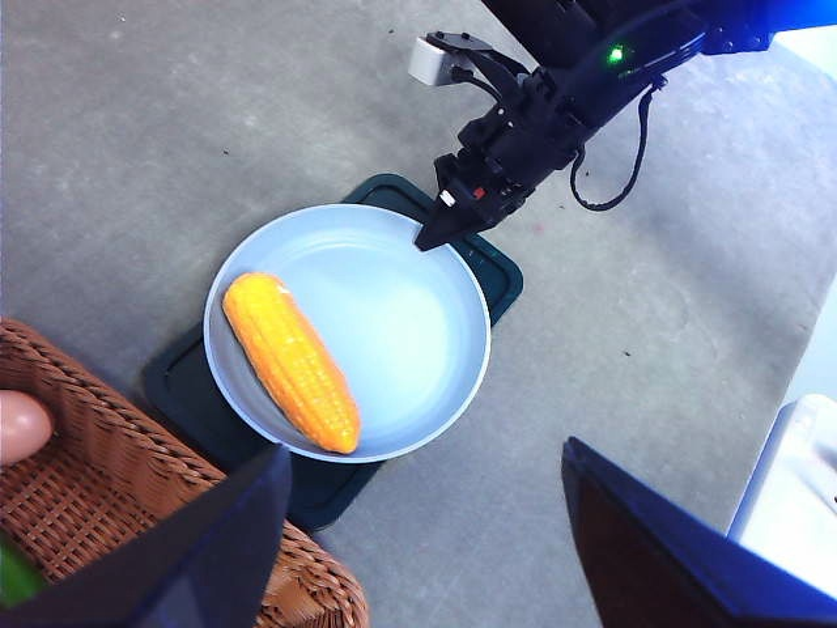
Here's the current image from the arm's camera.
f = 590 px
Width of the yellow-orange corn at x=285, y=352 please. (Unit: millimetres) 47 millimetres
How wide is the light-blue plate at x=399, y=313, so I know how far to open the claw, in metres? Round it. 0.21 metres
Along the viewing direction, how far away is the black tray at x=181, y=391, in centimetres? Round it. 41 centimetres
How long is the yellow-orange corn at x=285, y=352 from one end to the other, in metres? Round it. 0.15 metres
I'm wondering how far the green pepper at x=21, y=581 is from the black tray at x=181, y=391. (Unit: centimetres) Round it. 14 centimetres
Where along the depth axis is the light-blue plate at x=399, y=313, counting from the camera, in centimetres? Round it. 47 centimetres
